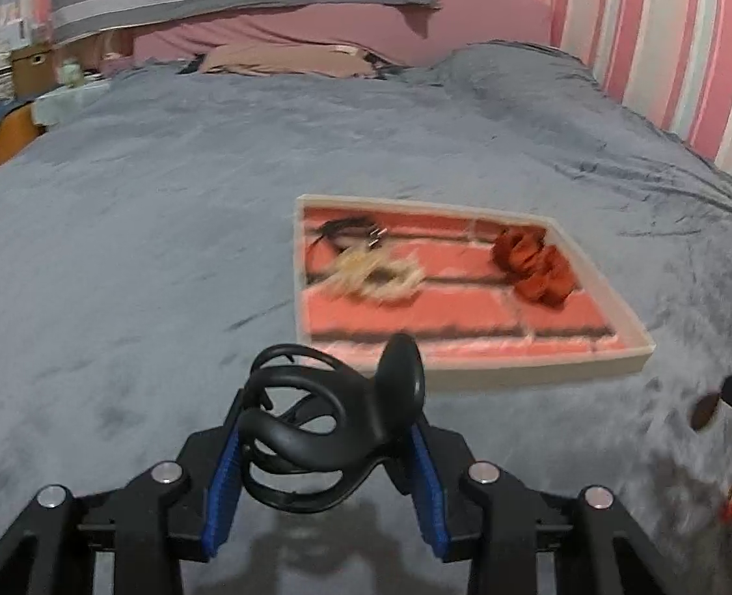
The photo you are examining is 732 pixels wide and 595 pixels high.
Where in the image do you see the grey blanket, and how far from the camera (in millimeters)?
[94, 288], 313 millimeters

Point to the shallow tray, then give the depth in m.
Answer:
[542,368], 0.289 m

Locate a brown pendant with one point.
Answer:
[708, 413]

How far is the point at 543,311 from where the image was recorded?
15.24 inches

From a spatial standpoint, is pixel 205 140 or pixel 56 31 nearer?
pixel 205 140

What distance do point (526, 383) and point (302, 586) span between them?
8.71 inches

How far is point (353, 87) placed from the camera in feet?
3.762

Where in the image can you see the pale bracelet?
[378,275]

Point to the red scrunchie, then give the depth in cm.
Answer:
(534, 265), 39.1 cm

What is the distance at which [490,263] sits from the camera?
1.450ft

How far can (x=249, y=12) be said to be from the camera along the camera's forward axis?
1.344m

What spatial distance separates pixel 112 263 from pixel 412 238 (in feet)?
1.074

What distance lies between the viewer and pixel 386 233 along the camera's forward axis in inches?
17.93

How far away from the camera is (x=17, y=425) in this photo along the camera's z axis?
19.0 centimetres

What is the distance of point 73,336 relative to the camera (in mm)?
264

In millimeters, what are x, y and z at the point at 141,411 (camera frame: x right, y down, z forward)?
(-149, 78, 231)

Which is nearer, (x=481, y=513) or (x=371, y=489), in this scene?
(x=481, y=513)

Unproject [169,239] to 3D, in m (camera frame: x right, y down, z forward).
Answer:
(-0.210, -0.062, 0.390)

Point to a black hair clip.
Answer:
[331, 428]

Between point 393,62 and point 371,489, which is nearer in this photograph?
point 371,489

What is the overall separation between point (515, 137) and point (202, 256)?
2.879 ft

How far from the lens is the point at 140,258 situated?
358 millimetres

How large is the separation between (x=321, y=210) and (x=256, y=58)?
4.129 ft
